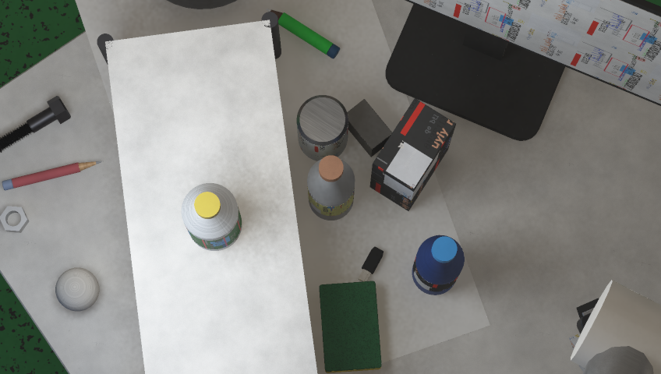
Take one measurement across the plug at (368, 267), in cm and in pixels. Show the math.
Actual size ≈ 4.8 cm
Edges: (361, 281), (379, 249)
Size in the image = √((379 - 361)² + (281 - 249)²) = 37 px
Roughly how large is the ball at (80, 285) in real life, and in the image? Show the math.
Actual size ≈ 5.5 cm
Edges: (61, 305), (92, 274)
Size in the image = √((92 - 61)² + (305 - 274)²) = 44 px
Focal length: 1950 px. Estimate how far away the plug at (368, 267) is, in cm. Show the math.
Distance from the camera = focal length × actual size / size in the image = 1950 × 4.8 / 37 = 253.0 cm
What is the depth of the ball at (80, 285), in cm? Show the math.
Distance from the camera = focal length × actual size / size in the image = 1950 × 5.5 / 44 = 243.8 cm
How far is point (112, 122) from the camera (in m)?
2.603
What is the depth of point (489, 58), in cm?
260.6
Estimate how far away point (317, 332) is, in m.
2.555
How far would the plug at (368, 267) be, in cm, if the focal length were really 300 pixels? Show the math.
Distance from the camera = focal length × actual size / size in the image = 300 × 4.8 / 37 = 38.9 cm
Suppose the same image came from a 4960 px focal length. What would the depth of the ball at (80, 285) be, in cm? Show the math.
Distance from the camera = focal length × actual size / size in the image = 4960 × 5.5 / 44 = 620.0 cm
